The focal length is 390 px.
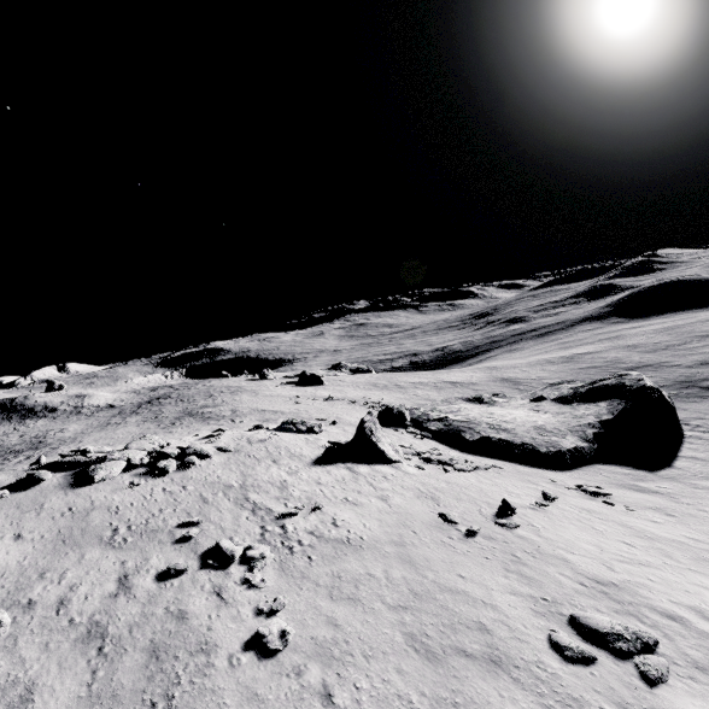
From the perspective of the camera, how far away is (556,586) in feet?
42.8

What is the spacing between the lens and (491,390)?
201 ft

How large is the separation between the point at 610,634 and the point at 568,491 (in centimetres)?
1335

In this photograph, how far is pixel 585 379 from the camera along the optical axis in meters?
60.6

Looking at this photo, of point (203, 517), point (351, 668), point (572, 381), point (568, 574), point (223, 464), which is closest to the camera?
point (351, 668)

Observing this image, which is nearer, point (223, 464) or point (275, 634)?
point (275, 634)

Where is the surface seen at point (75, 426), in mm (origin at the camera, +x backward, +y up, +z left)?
(-54436, -10145, 38970)

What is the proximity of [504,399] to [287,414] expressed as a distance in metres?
27.8

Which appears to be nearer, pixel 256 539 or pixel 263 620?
pixel 263 620

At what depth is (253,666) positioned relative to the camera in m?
9.67

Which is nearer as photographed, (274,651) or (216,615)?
(274,651)

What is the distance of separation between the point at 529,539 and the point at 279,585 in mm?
10260

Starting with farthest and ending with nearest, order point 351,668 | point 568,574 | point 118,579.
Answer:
point 568,574 → point 118,579 → point 351,668

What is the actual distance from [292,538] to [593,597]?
1042 cm

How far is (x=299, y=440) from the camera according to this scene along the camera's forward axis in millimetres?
26471

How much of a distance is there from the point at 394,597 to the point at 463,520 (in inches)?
249

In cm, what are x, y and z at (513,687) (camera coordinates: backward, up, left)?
(-927, -785, -373)

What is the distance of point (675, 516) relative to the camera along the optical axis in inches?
767

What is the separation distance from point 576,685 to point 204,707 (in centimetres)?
860

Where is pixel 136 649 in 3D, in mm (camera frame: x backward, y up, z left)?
(-10060, -7512, 5529)

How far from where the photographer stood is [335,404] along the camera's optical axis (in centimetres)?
5013

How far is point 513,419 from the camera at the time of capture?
3647cm

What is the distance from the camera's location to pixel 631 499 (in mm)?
21898
